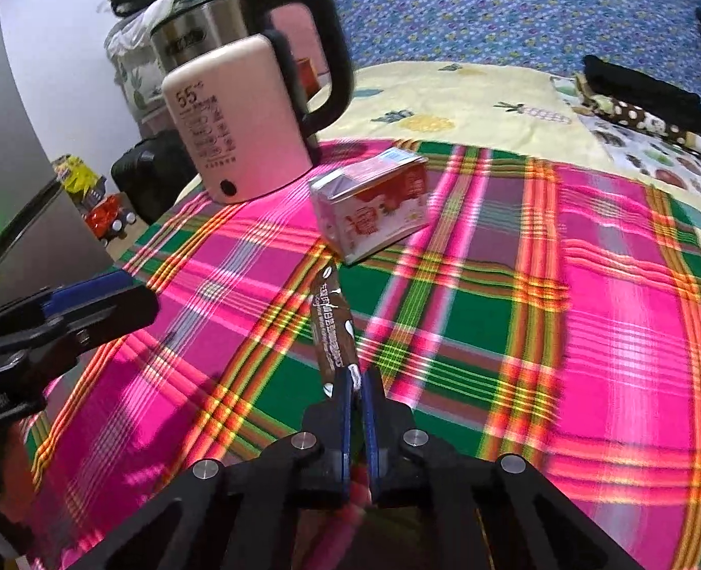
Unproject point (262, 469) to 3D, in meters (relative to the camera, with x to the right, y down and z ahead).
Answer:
(-0.022, 0.046, 0.067)

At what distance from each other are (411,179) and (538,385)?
0.493 ft

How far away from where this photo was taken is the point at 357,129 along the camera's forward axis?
1.989ft

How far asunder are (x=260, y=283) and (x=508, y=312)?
169mm

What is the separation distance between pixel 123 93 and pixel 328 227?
127.8 cm

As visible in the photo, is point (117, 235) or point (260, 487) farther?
point (117, 235)

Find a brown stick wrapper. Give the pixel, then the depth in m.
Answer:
[334, 327], 0.168 m

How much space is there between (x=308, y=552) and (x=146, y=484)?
107mm

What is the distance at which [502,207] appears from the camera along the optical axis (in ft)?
0.749

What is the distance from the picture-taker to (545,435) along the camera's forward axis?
0.377ft

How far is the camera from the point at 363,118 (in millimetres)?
655

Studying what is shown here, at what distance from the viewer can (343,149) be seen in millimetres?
355

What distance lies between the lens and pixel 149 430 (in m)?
0.155

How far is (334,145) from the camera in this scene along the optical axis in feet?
1.206

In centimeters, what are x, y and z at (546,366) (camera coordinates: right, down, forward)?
(10.3, 4.1, 13.8)

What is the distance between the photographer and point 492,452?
0.118 meters

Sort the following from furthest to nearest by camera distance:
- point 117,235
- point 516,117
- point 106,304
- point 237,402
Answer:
point 117,235 → point 516,117 → point 237,402 → point 106,304

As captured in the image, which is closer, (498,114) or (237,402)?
(237,402)
